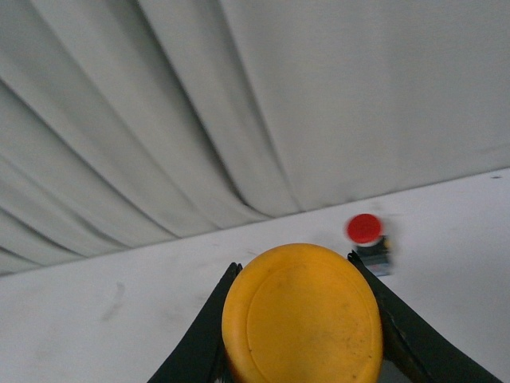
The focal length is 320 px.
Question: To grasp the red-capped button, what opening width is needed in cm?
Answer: 3.7 cm

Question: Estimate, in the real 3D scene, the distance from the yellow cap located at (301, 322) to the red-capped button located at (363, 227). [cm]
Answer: 28.0 cm

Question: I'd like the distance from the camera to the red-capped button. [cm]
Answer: 32.9 cm

